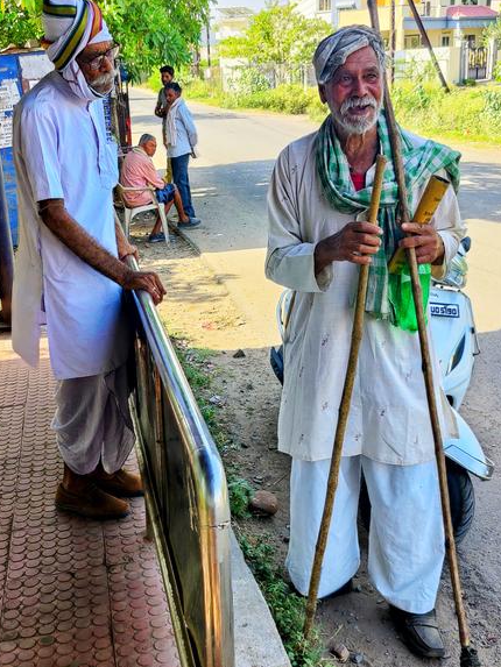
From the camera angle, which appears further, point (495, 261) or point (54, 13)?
point (495, 261)

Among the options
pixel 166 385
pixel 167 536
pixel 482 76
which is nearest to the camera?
pixel 166 385

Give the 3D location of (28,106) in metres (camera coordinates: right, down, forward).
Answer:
(-0.79, -0.81, 2.99)

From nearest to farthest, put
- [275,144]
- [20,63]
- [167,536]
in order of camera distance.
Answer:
[167,536], [20,63], [275,144]

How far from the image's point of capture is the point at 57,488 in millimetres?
3723

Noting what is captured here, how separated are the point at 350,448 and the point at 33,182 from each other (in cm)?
150

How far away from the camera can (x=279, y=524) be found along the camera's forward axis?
12.8 ft

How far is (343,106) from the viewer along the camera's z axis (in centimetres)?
269

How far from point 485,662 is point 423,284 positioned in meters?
1.42

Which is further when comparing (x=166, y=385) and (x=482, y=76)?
(x=482, y=76)

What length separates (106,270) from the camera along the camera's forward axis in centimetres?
304

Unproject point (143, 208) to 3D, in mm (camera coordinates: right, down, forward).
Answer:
(-1272, -1481, 9946)

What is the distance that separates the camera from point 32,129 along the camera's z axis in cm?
297

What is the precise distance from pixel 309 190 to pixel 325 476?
1.03 metres

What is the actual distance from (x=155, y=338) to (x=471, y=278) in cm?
615

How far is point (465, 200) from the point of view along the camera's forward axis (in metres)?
11.8

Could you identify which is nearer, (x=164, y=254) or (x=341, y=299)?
(x=341, y=299)

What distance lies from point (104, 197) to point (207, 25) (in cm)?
993

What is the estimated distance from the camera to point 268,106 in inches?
1411

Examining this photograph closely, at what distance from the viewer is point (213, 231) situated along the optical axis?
430 inches

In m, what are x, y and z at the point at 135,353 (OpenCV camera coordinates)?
(-0.44, 0.08, 3.19)

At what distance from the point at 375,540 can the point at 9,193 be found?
5.90 metres

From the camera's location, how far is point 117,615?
2.86m
